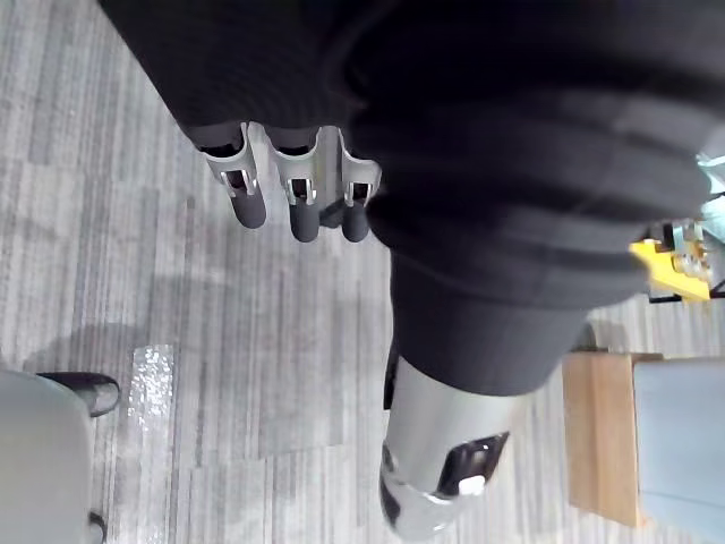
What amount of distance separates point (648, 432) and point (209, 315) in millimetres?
1326

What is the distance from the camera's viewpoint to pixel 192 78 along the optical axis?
7.0 centimetres

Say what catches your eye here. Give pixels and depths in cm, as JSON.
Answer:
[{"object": "floor", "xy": [171, 341], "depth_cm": 56.7}]

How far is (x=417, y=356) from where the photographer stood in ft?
0.25

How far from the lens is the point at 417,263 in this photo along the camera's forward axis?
2.47 inches

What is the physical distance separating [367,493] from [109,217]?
27.69 inches

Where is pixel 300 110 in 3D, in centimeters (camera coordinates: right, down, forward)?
(-1.5, -3.7, 7.3)

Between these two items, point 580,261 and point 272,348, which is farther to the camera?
point 272,348

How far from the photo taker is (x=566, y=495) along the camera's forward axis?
46.39 inches

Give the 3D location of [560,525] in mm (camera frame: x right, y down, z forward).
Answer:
(628, 798, 1132)

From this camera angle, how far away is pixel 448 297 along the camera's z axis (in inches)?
2.47

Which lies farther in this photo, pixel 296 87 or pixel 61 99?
pixel 61 99

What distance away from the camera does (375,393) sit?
76.0cm

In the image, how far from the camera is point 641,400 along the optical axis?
43.60 inches

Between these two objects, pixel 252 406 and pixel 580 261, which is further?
pixel 252 406

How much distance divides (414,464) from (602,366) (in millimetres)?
1416

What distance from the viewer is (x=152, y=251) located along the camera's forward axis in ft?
1.86

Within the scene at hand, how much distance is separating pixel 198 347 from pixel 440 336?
60.8 centimetres
